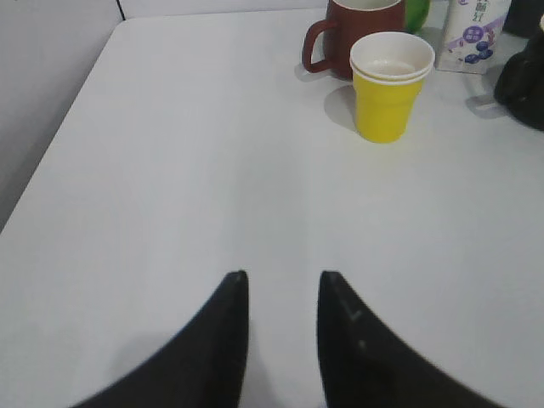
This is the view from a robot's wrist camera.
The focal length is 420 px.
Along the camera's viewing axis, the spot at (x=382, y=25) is 42.9 centimeters out.
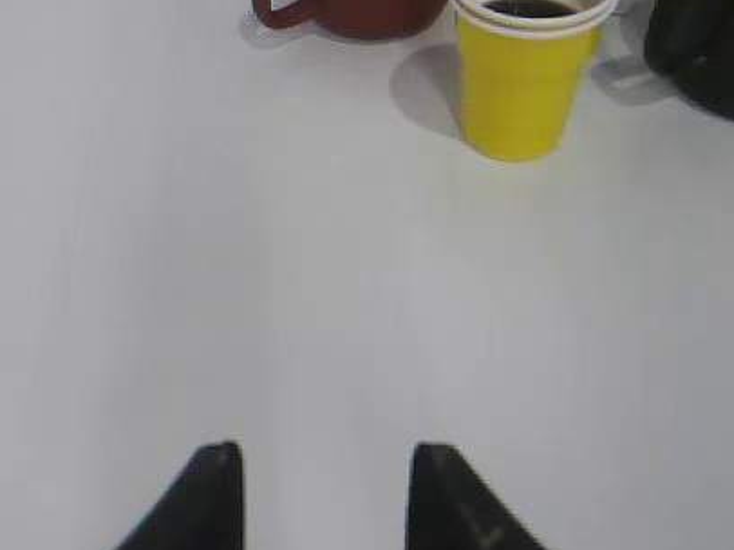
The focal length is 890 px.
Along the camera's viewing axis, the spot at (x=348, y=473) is 31.1 centimeters out.
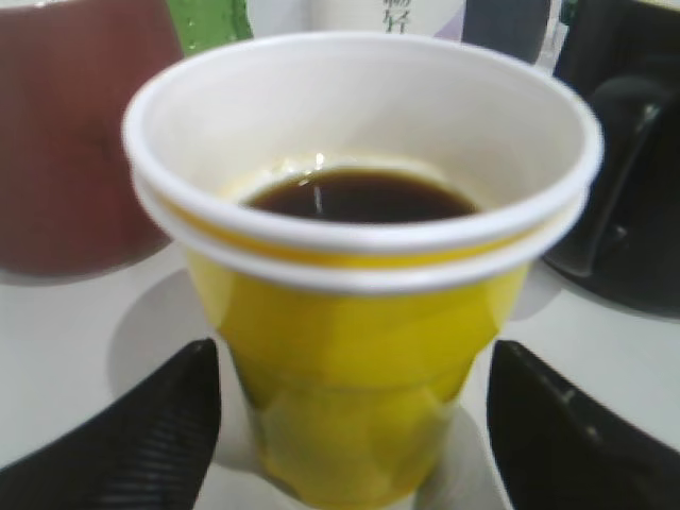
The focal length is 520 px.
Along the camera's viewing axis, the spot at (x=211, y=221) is 6.2 centimeters out.
